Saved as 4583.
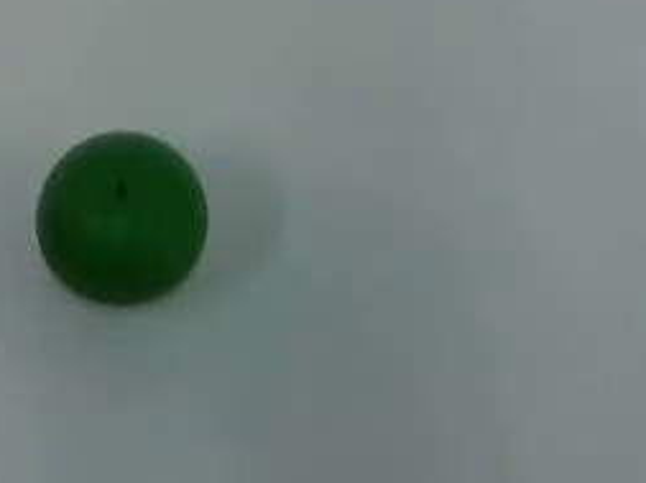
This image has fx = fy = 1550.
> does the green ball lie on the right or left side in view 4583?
left
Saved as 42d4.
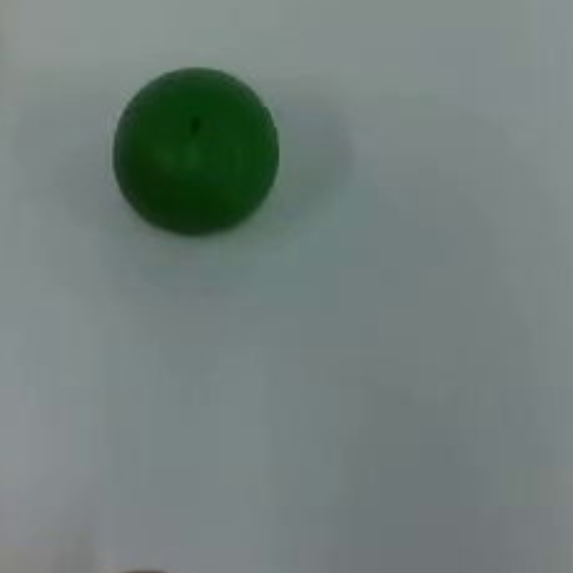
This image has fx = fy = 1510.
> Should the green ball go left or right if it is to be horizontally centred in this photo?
right
